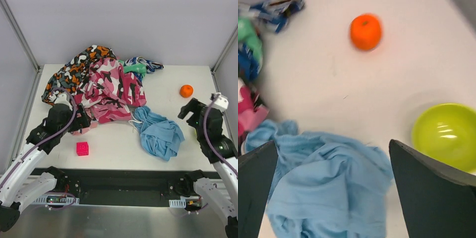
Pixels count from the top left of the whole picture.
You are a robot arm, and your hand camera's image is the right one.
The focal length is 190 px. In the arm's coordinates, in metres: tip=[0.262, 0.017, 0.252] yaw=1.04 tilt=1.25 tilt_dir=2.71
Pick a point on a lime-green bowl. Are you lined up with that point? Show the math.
Lime-green bowl: at (451, 135)
Spot straight below the gripper: (370, 171)
Error right in the picture ≈ 0.138 m
Error up in the picture ≈ 0.055 m
Picture right, in the arm's axes = (cos(yaw), sin(yaw)) = (cos(1.04), sin(1.04)) = (0.506, 0.862)
Picture up, in the arm's axes = (-sin(yaw), cos(yaw)) = (-0.862, 0.506)
Move = error right × picture right + error up × picture up = 0.138 × (0.506, 0.862) + 0.055 × (-0.862, 0.506) = (0.022, 0.147) m
New position = tip + move = (0.262, 0.017) + (0.022, 0.147) = (0.284, 0.164) m
Distance to move = √(0.022² + 0.147²) = 0.149 m
Lined up (within 0.02 m)? 0.149 ≥ 0.02, so no
